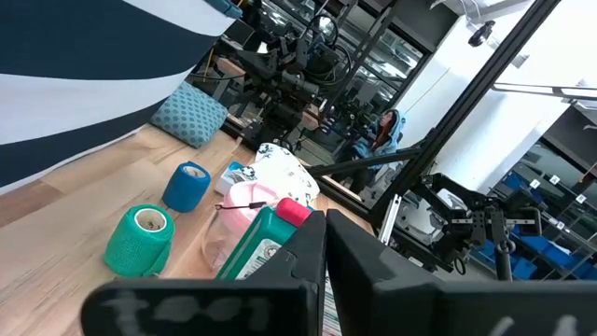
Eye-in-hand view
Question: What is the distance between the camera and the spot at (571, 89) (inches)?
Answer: approximately 133.8in

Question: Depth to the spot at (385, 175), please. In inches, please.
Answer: approximately 35.9in

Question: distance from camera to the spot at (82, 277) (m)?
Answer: approximately 0.248m

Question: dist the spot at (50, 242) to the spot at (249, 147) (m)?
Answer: approximately 0.545m

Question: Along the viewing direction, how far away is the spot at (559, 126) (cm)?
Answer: approximately 414.8cm

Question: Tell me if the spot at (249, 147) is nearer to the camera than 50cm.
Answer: no

